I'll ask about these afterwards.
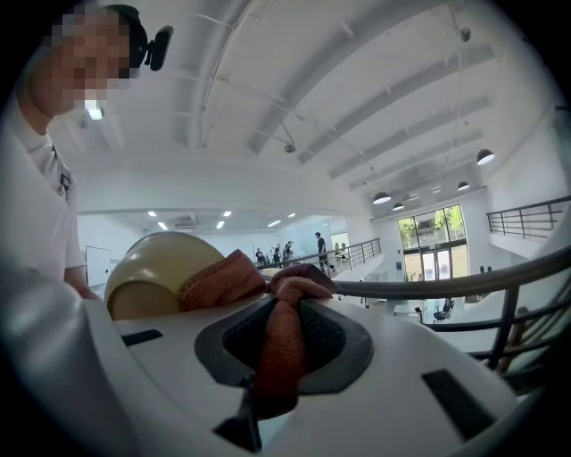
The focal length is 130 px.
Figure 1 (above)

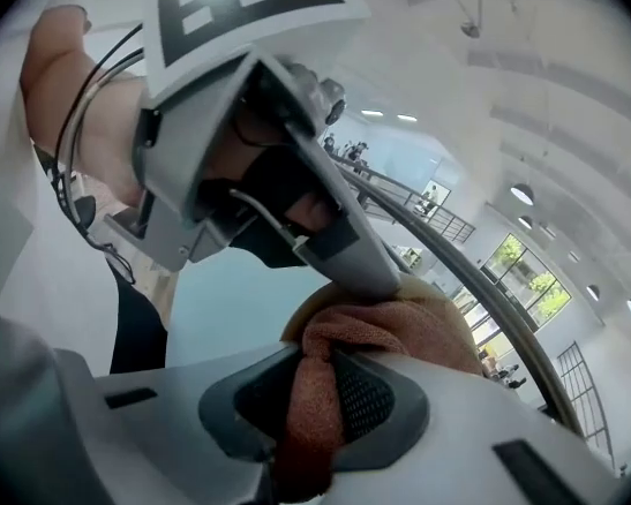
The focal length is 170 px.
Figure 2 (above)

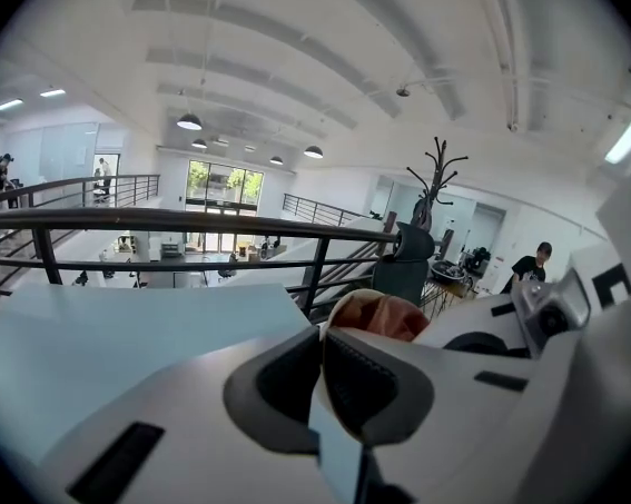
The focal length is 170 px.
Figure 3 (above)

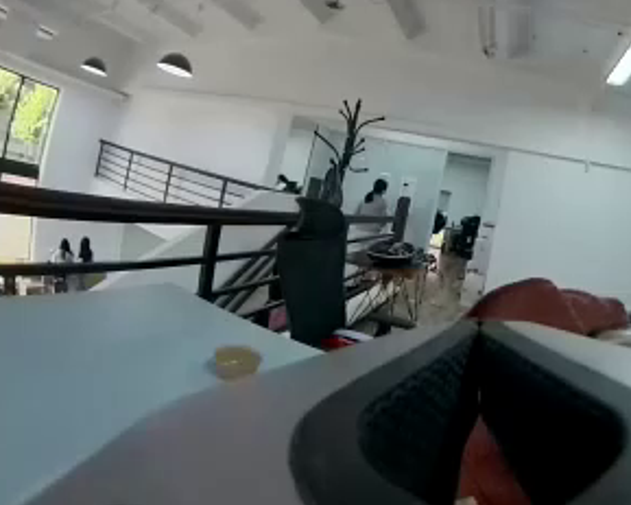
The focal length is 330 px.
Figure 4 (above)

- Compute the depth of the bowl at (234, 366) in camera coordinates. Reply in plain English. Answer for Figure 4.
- The scene depth at the bowl at (234, 366) is 0.9 m.
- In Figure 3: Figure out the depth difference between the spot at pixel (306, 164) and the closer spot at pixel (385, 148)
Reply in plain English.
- Measured from the camera, the spot at pixel (306, 164) sits behind the spot at pixel (385, 148) by 2.7 m.
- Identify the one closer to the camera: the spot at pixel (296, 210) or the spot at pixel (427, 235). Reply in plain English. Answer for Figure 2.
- Of the spot at pixel (296, 210) and the spot at pixel (427, 235), the one in front from the camera's view is the spot at pixel (296, 210).
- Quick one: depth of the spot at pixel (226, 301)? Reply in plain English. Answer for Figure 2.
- Looking through the camera, the spot at pixel (226, 301) is about 0.4 m away.
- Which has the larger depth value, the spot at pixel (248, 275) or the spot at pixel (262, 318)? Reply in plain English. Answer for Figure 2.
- Out of the spot at pixel (248, 275) and the spot at pixel (262, 318), the one further from the camera is the spot at pixel (248, 275).
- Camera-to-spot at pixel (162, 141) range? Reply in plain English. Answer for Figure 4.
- In camera coordinates, the spot at pixel (162, 141) has a depth of 6.7 m.
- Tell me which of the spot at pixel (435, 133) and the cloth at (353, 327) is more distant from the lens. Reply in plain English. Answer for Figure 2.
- From the camera's viewpoint, the farther of the spot at pixel (435, 133) and the cloth at (353, 327) is the spot at pixel (435, 133).
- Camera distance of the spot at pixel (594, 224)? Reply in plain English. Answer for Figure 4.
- The estimated depth of the spot at pixel (594, 224) from the camera is 3.1 m.
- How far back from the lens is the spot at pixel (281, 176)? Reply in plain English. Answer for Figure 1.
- Measured from the camera, the spot at pixel (281, 176) is 3.5 m away.
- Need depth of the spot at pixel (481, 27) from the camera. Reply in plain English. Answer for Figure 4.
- Along the camera's viewing axis, the spot at pixel (481, 27) is 2.8 m out.
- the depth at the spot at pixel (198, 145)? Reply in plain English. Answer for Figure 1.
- The spot at pixel (198, 145) has a depth from the camera of 2.1 m.
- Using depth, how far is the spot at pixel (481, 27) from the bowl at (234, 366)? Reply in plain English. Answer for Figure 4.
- The direct distance between the spot at pixel (481, 27) and the bowl at (234, 366) works out to 3.9 m.
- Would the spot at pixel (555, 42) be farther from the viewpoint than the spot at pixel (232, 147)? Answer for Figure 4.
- no
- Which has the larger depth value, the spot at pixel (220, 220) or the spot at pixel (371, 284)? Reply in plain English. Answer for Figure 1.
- Of the spot at pixel (220, 220) and the spot at pixel (371, 284), the more distant from the viewpoint is the spot at pixel (220, 220).
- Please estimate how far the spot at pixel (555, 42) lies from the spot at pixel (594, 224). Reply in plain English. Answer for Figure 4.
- A straight line from the spot at pixel (555, 42) to the spot at pixel (594, 224) would be 2.4 m long.
